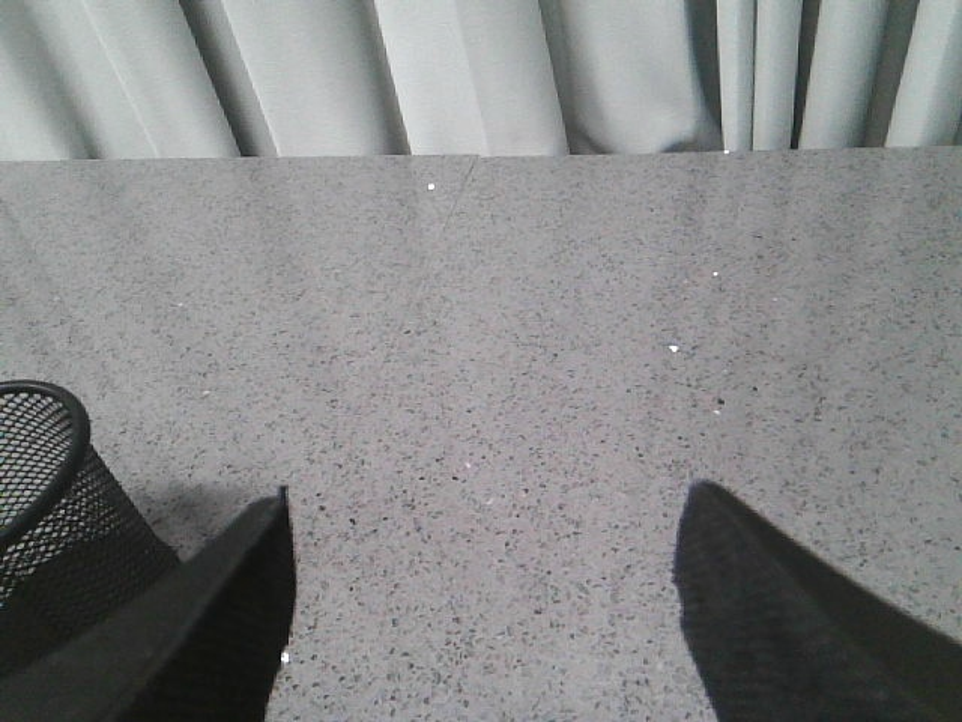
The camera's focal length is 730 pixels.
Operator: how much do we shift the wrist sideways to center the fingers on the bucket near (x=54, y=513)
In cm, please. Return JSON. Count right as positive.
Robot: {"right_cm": -14.4}
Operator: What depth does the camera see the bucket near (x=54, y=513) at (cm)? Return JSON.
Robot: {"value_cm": 24.9}
